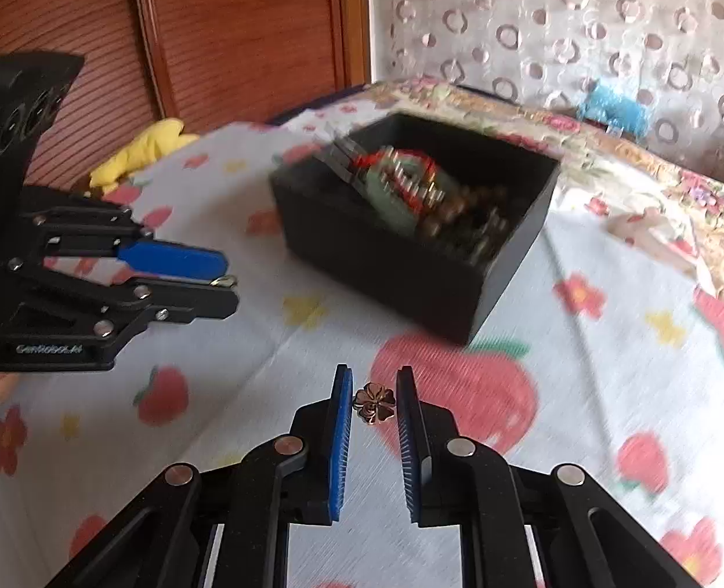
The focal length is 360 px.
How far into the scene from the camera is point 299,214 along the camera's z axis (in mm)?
186

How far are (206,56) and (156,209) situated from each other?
0.753 meters

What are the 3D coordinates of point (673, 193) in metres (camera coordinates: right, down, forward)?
(0.950, -0.304, 0.748)

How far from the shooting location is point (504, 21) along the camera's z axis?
1362 millimetres

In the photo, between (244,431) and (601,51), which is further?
(601,51)

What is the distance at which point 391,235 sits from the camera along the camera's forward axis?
148 mm

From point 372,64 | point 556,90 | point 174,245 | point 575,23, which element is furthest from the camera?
point 372,64

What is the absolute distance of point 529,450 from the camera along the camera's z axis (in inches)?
5.16

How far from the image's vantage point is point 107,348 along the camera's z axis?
10.0 centimetres

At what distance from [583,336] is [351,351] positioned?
0.125 m

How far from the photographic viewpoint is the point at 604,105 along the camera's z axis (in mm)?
1318

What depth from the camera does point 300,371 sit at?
168 mm

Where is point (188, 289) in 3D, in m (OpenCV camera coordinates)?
(-0.076, -0.002, 0.144)

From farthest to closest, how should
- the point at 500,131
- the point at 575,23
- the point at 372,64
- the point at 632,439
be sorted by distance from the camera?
the point at 372,64 → the point at 575,23 → the point at 500,131 → the point at 632,439

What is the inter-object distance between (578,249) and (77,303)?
28.0 cm

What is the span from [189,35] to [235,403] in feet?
3.131

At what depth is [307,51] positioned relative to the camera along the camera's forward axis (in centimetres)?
100.4

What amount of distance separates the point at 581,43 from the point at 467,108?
3.112 feet

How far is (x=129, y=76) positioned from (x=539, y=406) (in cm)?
99.9

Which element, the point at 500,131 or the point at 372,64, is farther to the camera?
the point at 372,64

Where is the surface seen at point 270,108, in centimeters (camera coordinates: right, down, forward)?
(-29.7, -59.1, 101.0)

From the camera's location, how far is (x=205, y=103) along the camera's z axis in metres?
0.813
